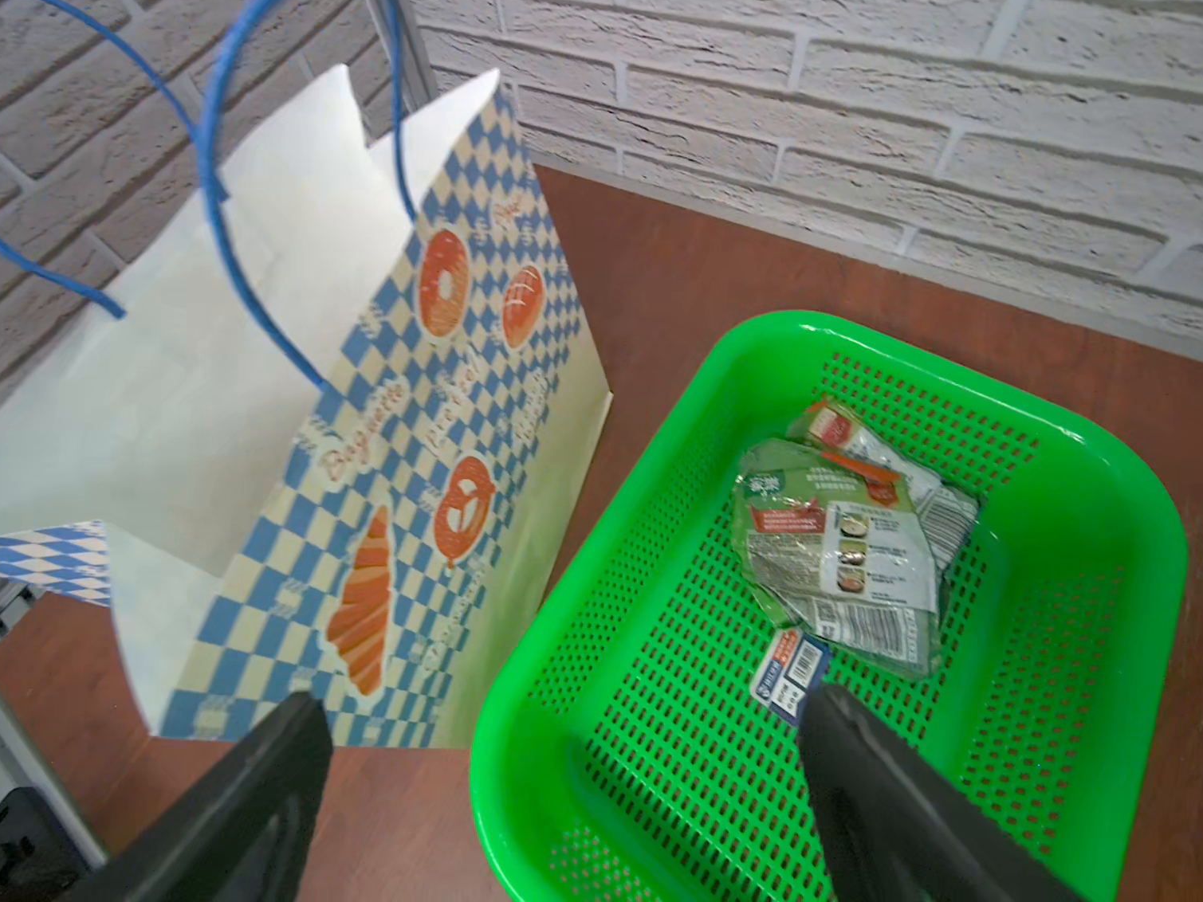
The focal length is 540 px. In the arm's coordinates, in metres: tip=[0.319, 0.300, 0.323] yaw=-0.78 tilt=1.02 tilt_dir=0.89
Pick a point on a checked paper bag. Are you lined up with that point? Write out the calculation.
Checked paper bag: pixel (408, 458)
Going straight down, the gripper lands at: (642, 759)
Gap right in the picture ≈ -0.088 m
Gap up in the picture ≈ 0.102 m
Picture right, in the arm's axes = (cos(yaw), sin(yaw)) = (cos(-0.78), sin(-0.78)) = (0.711, -0.703)
Picture up, in the arm's axes = (-sin(yaw), cos(yaw)) = (0.703, 0.711)
Move = gap right · picture right + gap up · picture up = -0.088 · (0.711, -0.703) + 0.102 · (0.703, 0.711) = (0.009, 0.134) m
Goal = tip + move = (0.319, 0.300) + (0.009, 0.134) = (0.328, 0.434) m
Length of the move = √(0.009² + 0.134²) = 0.134 m
Lined up (within 0.02 m)? 0.134 ≥ 0.02, so no
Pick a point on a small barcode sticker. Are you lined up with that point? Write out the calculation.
Small barcode sticker: pixel (789, 673)
Going straight down, the gripper lands at: (642, 759)
Gap right in the picture ≈ 0.100 m
Gap up in the picture ≈ 0.047 m
Picture right, in the arm's axes = (cos(yaw), sin(yaw)) = (cos(-0.78), sin(-0.78)) = (0.711, -0.703)
Picture up, in the arm's axes = (-sin(yaw), cos(yaw)) = (0.703, 0.711)
Move = gap right · picture right + gap up · picture up = 0.100 · (0.711, -0.703) + 0.047 · (0.703, 0.711) = (0.104, -0.037) m
Goal = tip + move = (0.319, 0.300) + (0.104, -0.037) = (0.423, 0.263) m
Length of the move = √(0.104² + (-0.037)²) = 0.110 m
Lined up (within 0.02 m)? 0.110 ≥ 0.02, so no
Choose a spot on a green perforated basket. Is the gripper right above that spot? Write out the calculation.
Green perforated basket: pixel (1121, 541)
Going straight down, the gripper lands at: (642, 759)
Gap right in the picture ≈ 0.276 m
Gap up in the picture ≈ 0.100 m
Picture right, in the arm's axes = (cos(yaw), sin(yaw)) = (cos(-0.78), sin(-0.78)) = (0.711, -0.703)
Picture up, in the arm's axes = (-sin(yaw), cos(yaw)) = (0.703, 0.711)
Move = gap right · picture right + gap up · picture up = 0.276 · (0.711, -0.703) + 0.100 · (0.703, 0.711) = (0.267, -0.123) m
Goal = tip + move = (0.319, 0.300) + (0.267, -0.123) = (0.586, 0.177) m
Length of the move = √(0.267² + (-0.123)²) = 0.294 m
Lined up (within 0.02 m)? 0.294 ≥ 0.02, so no
